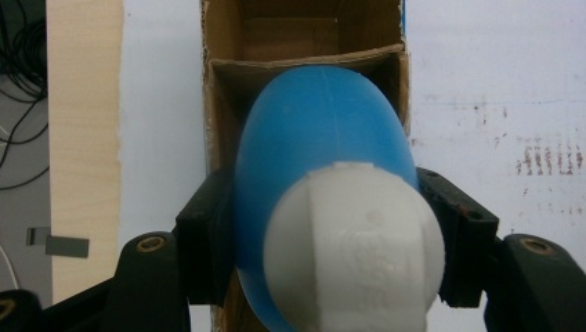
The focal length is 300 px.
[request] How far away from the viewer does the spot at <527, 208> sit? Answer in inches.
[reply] 12.5
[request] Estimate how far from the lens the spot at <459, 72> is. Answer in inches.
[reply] 12.4
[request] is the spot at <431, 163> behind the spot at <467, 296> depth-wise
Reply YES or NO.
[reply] YES
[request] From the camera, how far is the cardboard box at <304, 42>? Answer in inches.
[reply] 11.8
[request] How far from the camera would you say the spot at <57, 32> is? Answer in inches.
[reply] 12.6
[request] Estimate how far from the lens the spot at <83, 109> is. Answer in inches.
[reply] 12.6
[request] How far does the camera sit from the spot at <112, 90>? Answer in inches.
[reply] 12.6
